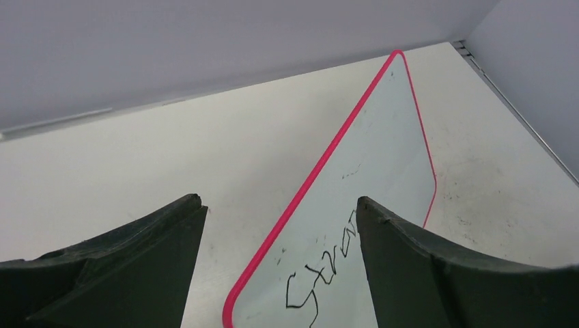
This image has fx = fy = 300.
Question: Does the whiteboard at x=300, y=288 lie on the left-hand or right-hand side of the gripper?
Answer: Easy: right.

